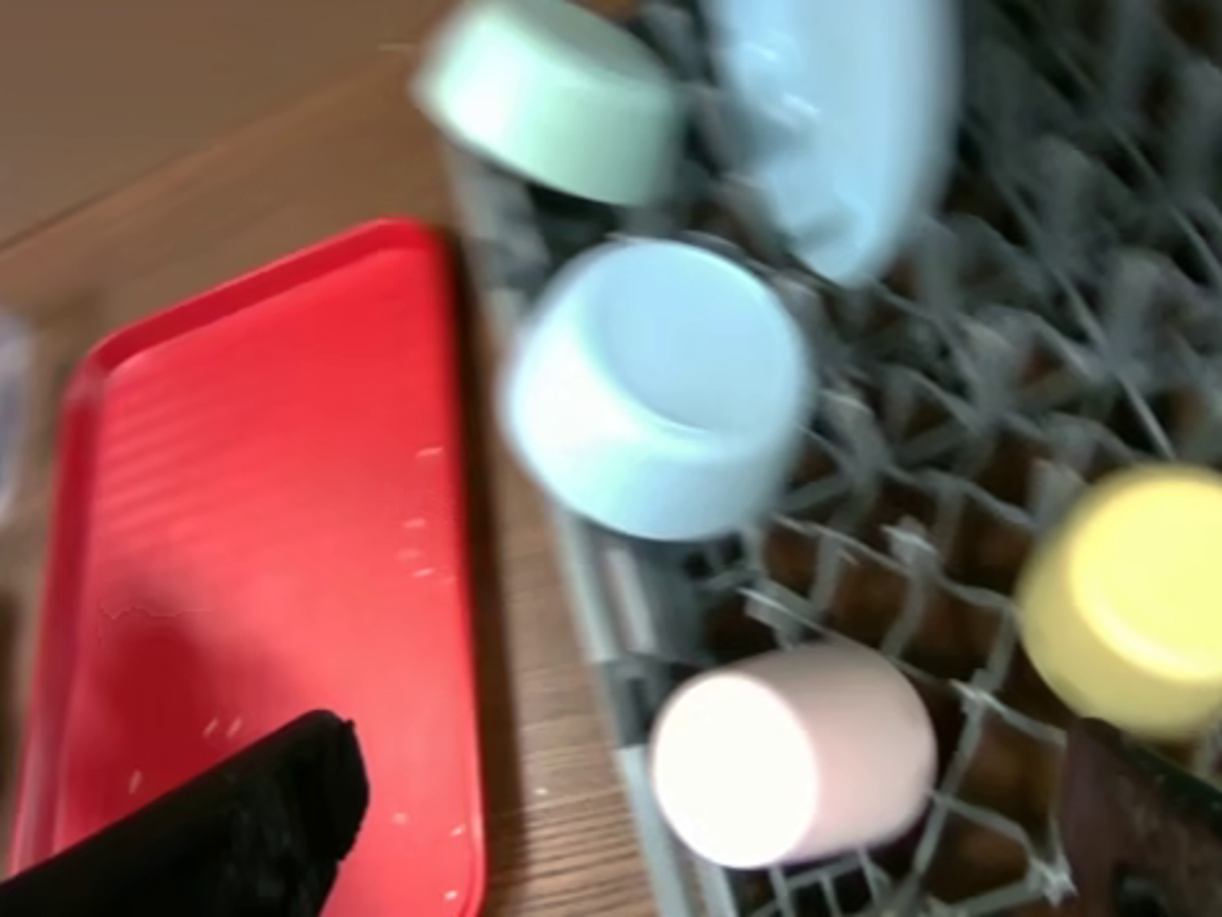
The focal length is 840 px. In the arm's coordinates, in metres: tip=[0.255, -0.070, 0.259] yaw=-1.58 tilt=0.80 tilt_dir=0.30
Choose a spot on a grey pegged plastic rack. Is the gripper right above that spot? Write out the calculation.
Grey pegged plastic rack: at (1212, 281)
Going straight down, the gripper lands at: (879, 745)
Error right in the image ≈ 0.135 m
Error up in the image ≈ 0.176 m
Image right, in the arm's axes = (cos(yaw), sin(yaw)) = (cos(-1.58), sin(-1.58)) = (-0.009, -1.000)
Image up, in the arm's axes = (-sin(yaw), cos(yaw)) = (1.000, -0.009)
Move = error right × image right + error up × image up = 0.135 × (-0.009, -1.000) + 0.176 × (1.000, -0.009) = (0.175, -0.137) m
New position = tip + move = (0.255, -0.070) + (0.175, -0.137) = (0.430, -0.207) m
Length of the move = √(0.175² + (-0.137)²) = 0.222 m
Lined up (within 0.02 m)? 0.222 ≥ 0.02, so no
